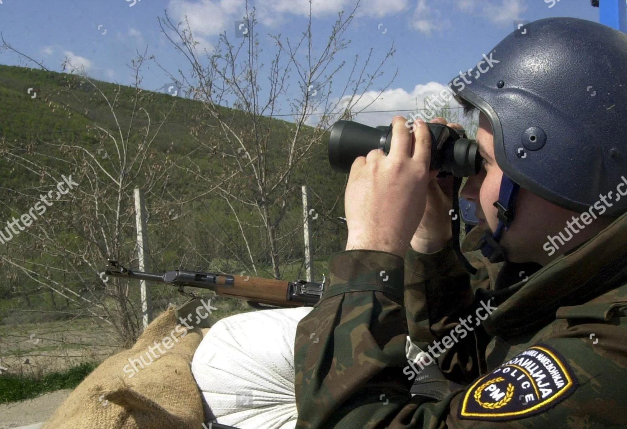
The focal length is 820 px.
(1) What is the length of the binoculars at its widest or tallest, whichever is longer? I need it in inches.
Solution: about 6.9 inches
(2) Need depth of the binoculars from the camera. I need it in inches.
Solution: about 36.7 inches
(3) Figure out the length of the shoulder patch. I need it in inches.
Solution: about 4.4 inches
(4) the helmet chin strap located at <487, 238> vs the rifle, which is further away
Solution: the rifle
